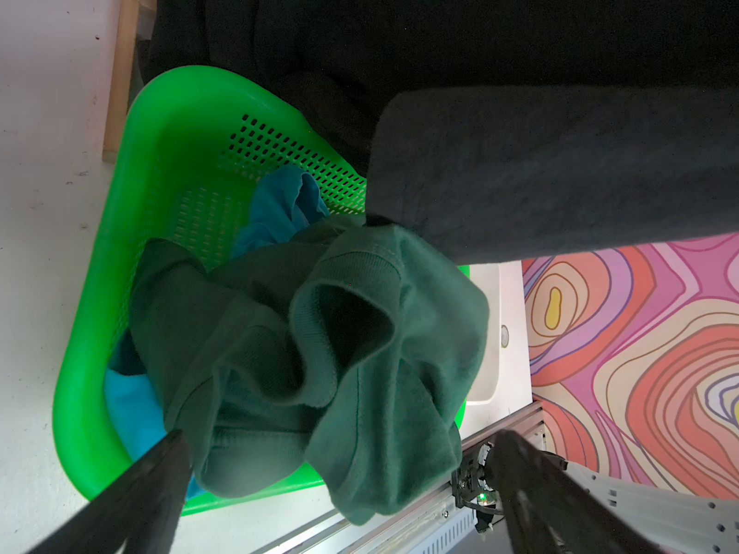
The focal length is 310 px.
Question: how far sideways is the green plastic basket at x=211, y=131 from the tool tip
Measure in inches.
Answer: left 3.9

Question: How far forward along the gripper's axis does the green plastic basket at x=211, y=131 sit relative to the gripper's fingertips (inches)? Digits only.
Answer: 7.9

Question: From the hand camera, give the green plastic basket at x=211, y=131's vertical offset from the gripper centerline. Measure in inches.
Answer: up 2.8

